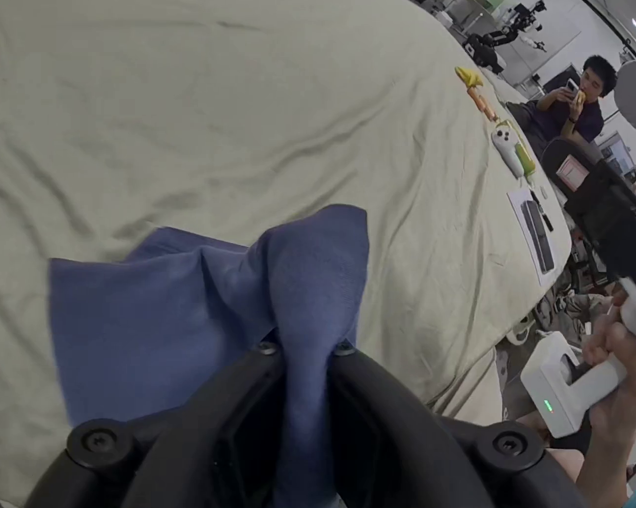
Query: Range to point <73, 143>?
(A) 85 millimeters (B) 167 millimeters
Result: B
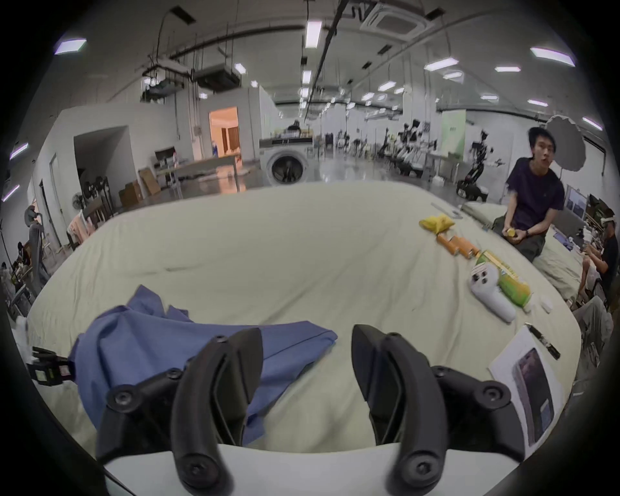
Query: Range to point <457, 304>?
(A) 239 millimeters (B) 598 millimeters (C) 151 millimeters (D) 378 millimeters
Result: A
